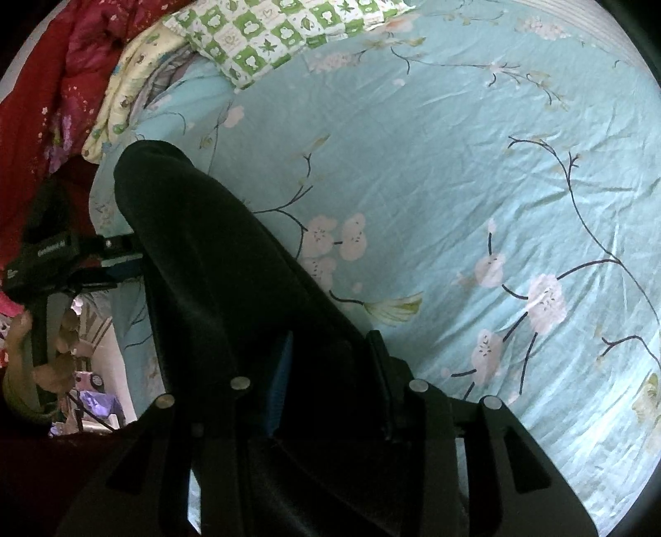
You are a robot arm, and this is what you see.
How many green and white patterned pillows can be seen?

There is one green and white patterned pillow.

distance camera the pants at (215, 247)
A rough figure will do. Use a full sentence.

The pants at (215, 247) has a depth from the camera of 13cm.

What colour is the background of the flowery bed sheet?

The bed sheet's background is light blue.

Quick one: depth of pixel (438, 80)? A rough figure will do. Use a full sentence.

The depth of pixel (438, 80) is 16cm.

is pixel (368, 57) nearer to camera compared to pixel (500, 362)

No.

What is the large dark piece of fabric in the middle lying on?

It is lying on a bed covered with a floral sheet.

